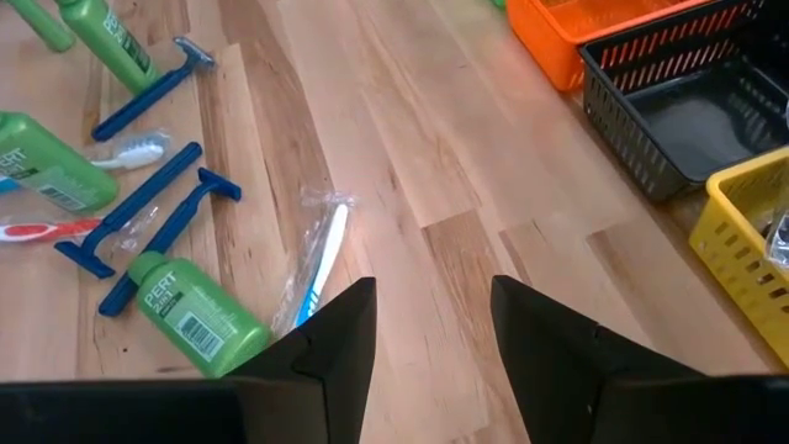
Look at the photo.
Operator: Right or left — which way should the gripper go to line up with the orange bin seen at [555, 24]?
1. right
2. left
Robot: 1. right
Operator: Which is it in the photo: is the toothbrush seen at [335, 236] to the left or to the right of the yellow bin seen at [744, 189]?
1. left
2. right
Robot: 1. left
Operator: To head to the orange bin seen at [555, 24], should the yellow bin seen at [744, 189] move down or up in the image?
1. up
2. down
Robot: 1. up
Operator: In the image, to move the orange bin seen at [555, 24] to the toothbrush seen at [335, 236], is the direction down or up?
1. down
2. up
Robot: 1. down
